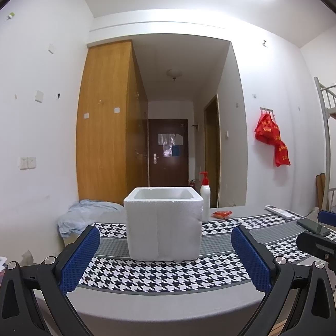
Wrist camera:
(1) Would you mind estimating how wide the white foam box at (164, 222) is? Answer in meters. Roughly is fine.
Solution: About 0.18 meters
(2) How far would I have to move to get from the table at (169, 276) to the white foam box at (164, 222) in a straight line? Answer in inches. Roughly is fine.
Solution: About 5 inches
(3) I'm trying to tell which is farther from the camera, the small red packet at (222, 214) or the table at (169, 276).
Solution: The small red packet
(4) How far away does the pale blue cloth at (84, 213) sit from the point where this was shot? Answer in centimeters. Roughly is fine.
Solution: About 134 centimeters
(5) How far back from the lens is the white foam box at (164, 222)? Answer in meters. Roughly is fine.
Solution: About 0.35 meters
